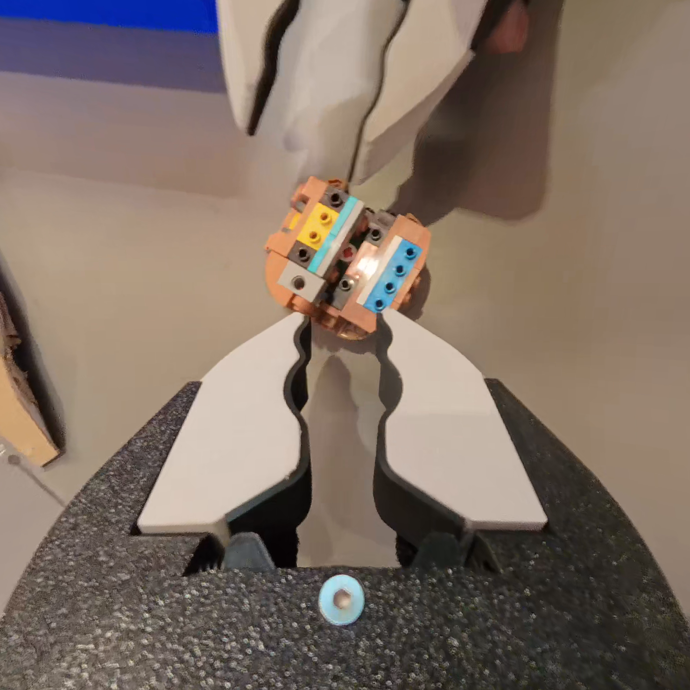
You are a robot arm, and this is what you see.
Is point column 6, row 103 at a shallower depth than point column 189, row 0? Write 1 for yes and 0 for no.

0

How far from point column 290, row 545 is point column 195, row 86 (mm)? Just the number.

254

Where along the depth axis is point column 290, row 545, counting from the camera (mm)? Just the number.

189

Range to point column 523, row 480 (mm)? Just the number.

70

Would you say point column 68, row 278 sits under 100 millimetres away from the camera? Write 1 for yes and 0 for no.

0

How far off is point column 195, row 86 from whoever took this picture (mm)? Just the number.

212

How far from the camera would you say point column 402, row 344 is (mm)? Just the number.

107

